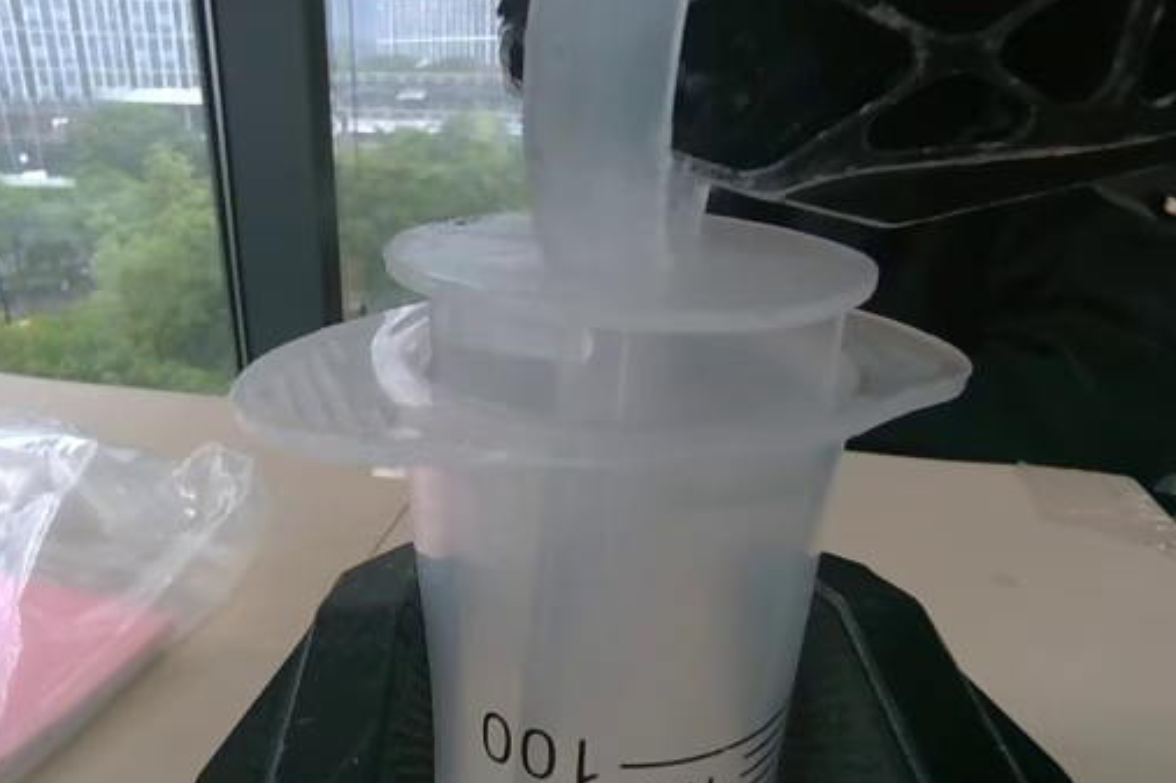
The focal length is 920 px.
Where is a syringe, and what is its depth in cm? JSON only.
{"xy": [614, 723], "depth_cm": 7.4}
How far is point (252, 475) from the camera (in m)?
0.435
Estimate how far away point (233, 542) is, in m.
0.385
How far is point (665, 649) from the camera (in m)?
0.072
